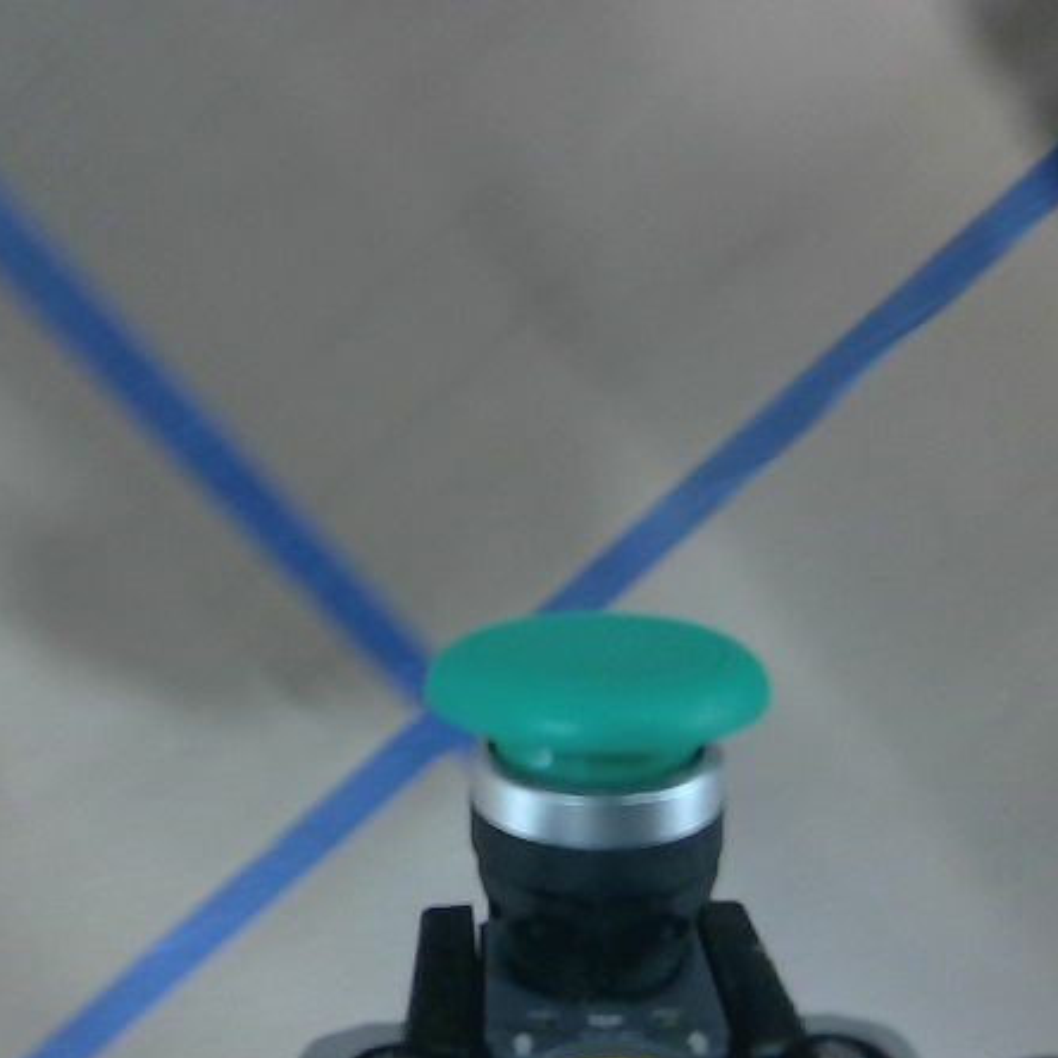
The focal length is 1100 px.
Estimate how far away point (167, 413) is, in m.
0.198
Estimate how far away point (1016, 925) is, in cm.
26.6
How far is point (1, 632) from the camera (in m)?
0.201
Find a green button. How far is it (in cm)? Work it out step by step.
Position in the image: (592, 701)
Edges: (427, 701), (766, 701)
Size in pixels = 766 - 427 = 339 px
Physical size: about 4.3 cm
Distance = focal length * physical size / size in pixels = 1100 * 4.3 / 339 = 14.0 cm
